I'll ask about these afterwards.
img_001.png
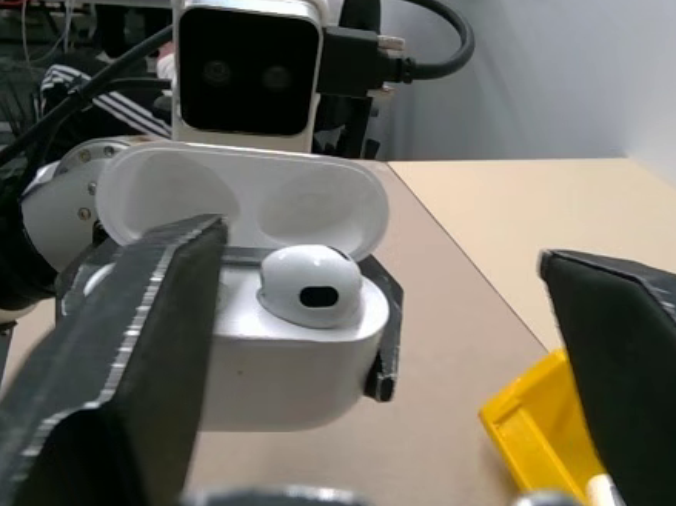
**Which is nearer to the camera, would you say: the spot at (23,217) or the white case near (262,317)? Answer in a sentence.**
I'd say the white case near (262,317).

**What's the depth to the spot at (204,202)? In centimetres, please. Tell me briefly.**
Roughly 14.4 cm from the viewpoint.

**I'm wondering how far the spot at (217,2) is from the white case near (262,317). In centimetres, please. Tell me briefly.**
8.8 cm

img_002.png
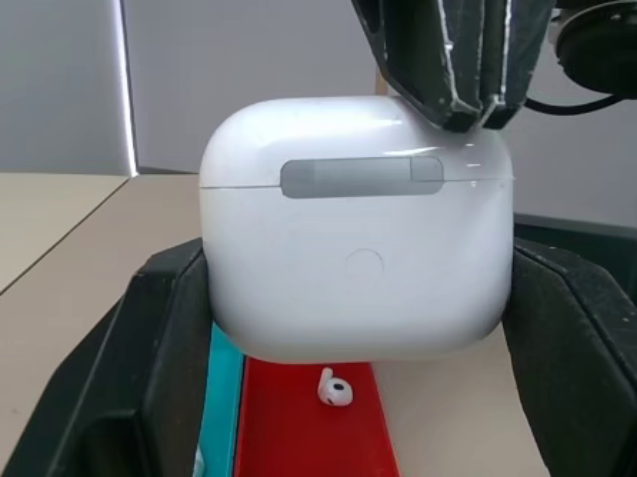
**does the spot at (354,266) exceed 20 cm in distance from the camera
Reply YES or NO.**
NO.

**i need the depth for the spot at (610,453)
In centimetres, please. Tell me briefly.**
Maybe 6.4 cm.

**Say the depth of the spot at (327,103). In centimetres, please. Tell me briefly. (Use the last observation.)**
Depth: 8.8 cm.

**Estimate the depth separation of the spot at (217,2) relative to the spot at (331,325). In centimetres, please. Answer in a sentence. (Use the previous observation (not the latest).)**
The spot at (217,2) sits 3.3 cm further back.

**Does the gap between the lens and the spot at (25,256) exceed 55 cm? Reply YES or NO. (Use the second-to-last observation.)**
NO.

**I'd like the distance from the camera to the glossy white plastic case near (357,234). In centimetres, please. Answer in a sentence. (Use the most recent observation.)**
The depth is 8.7 cm.

